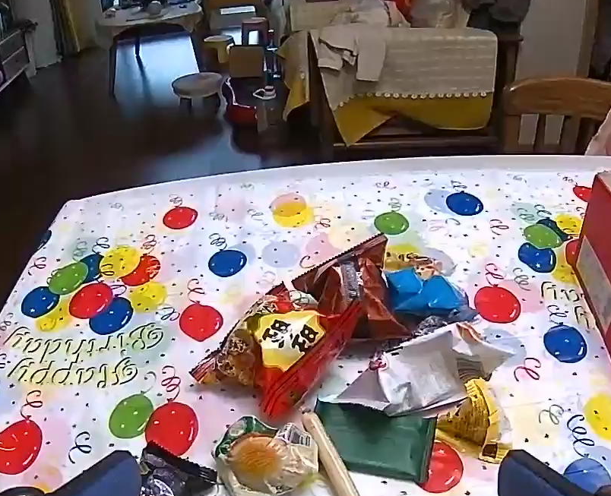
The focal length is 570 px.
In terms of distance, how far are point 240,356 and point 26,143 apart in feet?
9.394

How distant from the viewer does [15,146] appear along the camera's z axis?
2748 mm

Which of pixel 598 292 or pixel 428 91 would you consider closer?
pixel 598 292

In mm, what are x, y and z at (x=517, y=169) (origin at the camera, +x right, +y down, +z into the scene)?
(273, -108, 699)

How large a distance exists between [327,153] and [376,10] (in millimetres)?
633

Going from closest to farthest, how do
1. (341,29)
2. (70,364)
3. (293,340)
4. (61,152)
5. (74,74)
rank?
1. (293,340)
2. (70,364)
3. (341,29)
4. (61,152)
5. (74,74)

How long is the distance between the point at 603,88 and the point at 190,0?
3.115 meters

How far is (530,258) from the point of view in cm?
53.3

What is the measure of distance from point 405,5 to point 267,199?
6.197ft

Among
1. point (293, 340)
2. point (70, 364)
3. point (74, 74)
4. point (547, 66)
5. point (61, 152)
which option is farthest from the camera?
point (74, 74)

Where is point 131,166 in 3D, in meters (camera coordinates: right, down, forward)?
(-0.756, -0.368, 2.403)

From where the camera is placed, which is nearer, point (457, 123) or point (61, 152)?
point (457, 123)

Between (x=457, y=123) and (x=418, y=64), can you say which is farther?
(x=457, y=123)

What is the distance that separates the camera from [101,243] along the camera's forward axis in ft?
1.923

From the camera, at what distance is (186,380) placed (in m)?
0.417

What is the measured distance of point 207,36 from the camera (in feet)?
13.480

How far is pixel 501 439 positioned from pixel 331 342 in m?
0.134

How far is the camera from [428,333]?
375mm

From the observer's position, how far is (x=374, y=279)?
0.436m

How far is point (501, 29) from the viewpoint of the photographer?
6.584 feet

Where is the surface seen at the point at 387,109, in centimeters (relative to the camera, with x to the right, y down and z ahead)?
(30.9, -53.6, 213.5)

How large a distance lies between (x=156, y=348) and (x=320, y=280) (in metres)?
0.145

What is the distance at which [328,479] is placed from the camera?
1.126 ft
